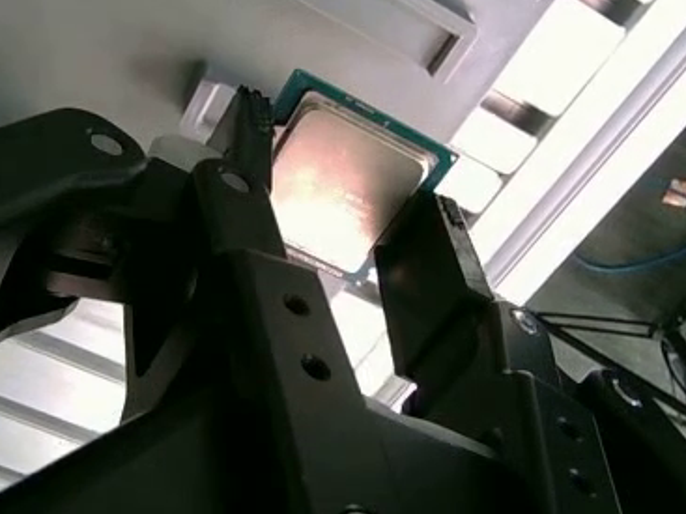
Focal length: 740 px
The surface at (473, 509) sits 8.3 centimetres from the camera.
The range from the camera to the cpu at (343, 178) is 14.6 centimetres.
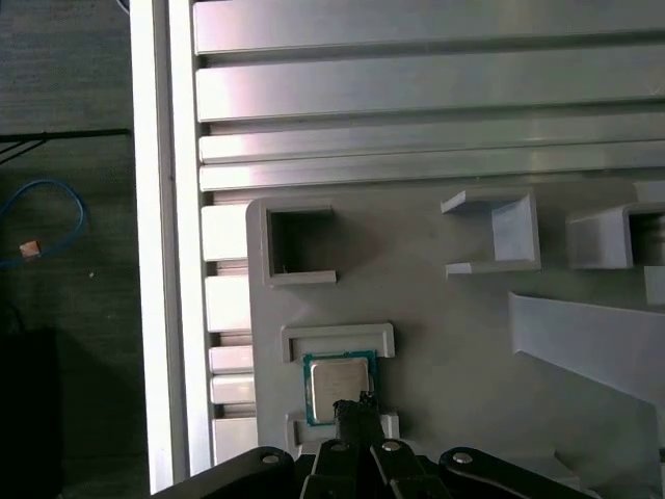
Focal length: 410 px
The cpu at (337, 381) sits 20.9 centimetres from the camera.
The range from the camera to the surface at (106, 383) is 106.3 centimetres.
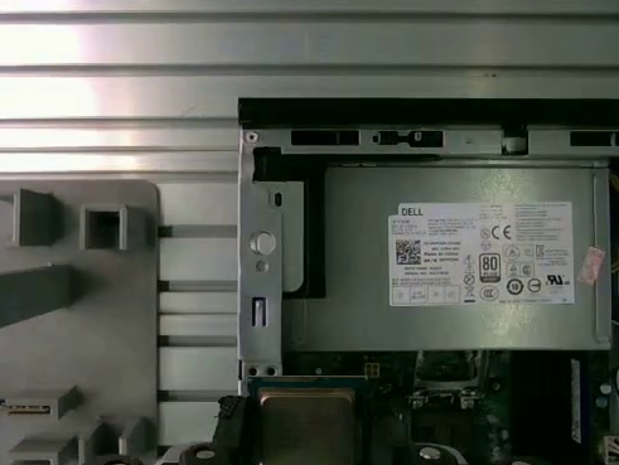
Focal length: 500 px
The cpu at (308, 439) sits 15.1 centimetres from the camera.
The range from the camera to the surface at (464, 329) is 21.2 centimetres.
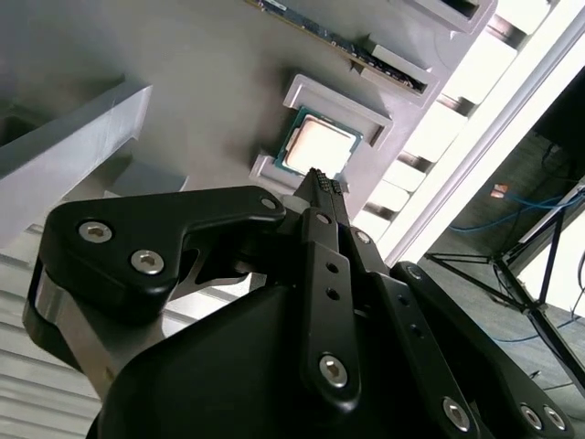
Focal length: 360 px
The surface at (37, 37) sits 18.3 centimetres from the camera.
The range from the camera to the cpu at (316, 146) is 19.6 centimetres.
